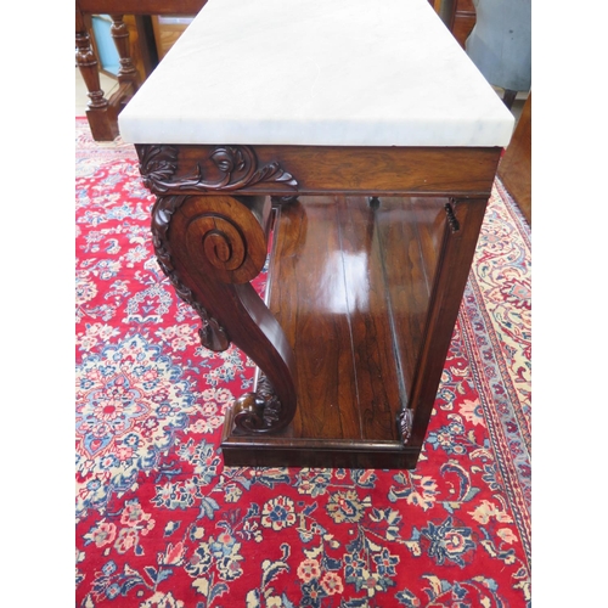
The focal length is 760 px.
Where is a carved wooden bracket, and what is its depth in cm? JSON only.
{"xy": [228, 294], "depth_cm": 98.1}
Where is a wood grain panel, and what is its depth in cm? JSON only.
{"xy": [359, 170], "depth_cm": 85.9}
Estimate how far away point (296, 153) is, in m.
0.84
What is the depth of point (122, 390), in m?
1.31
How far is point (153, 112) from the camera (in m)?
0.81
